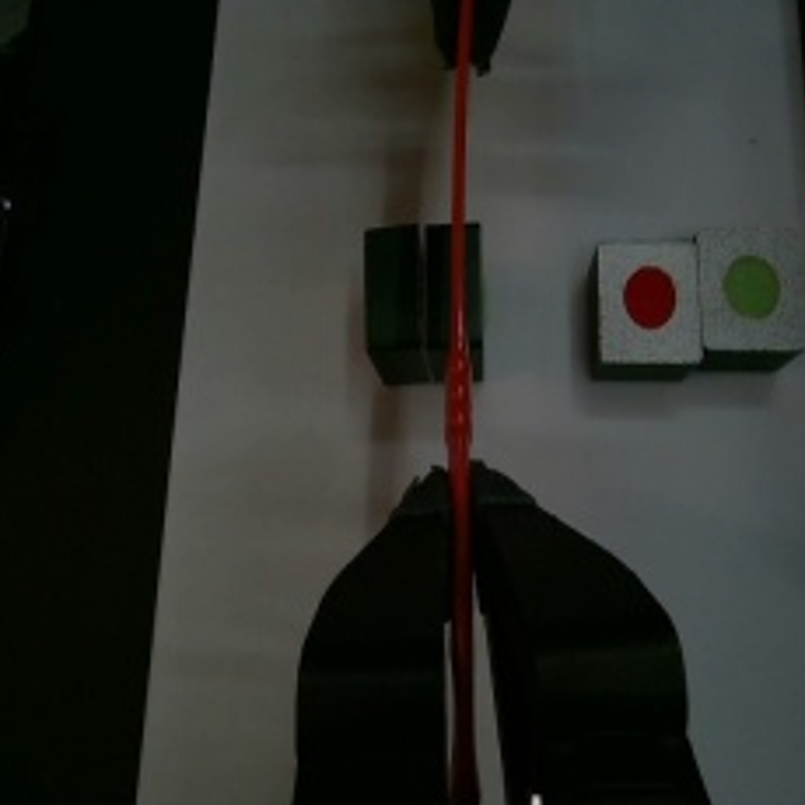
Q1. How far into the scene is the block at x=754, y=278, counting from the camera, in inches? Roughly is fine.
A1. roughly 7 in

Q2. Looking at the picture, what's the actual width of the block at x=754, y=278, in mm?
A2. roughly 33 mm

